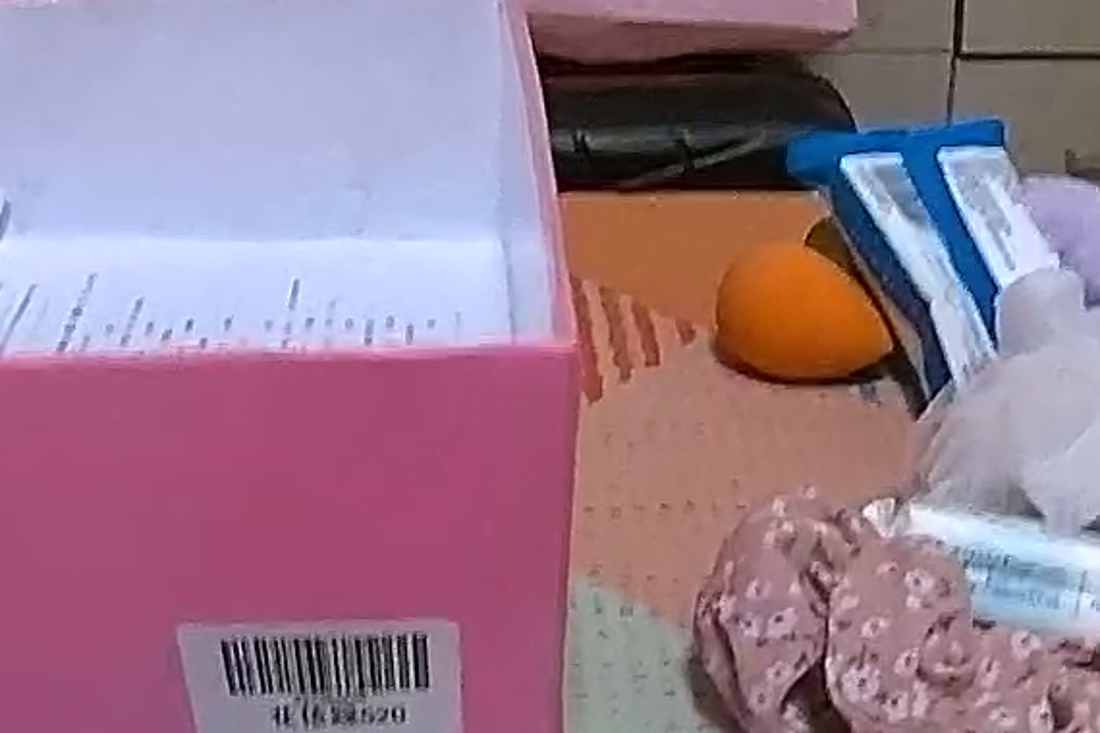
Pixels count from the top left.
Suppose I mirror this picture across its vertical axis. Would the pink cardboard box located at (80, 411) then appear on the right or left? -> right
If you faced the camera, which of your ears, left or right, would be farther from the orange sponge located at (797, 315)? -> right
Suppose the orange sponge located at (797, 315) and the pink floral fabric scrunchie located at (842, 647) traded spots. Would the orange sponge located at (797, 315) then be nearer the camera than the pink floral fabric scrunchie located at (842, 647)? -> yes
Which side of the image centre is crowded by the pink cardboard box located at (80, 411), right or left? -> left
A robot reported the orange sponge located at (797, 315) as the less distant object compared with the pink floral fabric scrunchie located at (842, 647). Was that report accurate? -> no
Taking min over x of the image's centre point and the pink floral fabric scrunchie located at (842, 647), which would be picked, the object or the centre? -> the centre
